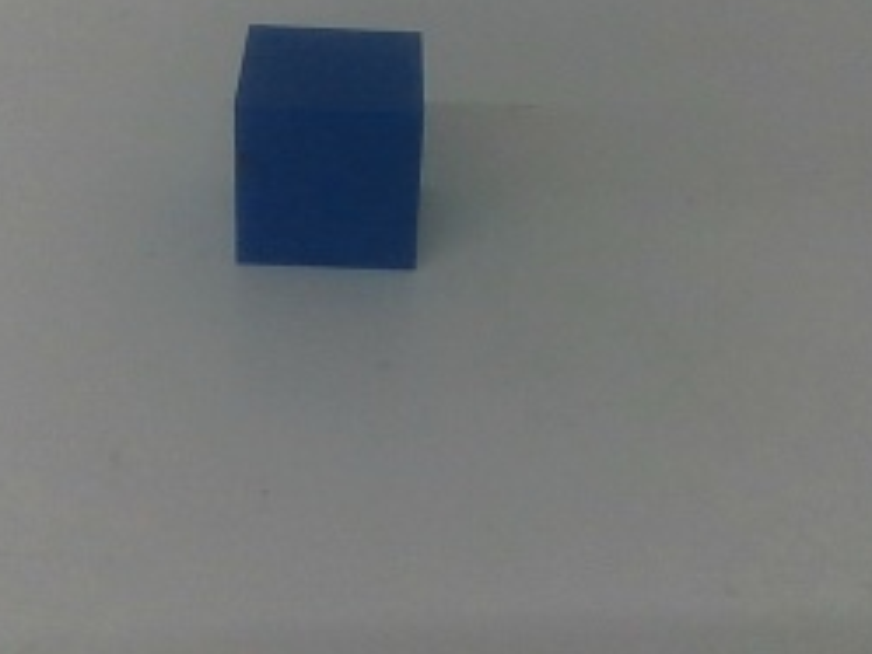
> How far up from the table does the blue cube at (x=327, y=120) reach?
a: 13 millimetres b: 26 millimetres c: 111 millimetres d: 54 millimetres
d
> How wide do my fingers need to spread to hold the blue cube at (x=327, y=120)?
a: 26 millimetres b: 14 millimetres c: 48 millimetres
c
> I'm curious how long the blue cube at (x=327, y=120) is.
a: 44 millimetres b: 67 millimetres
b
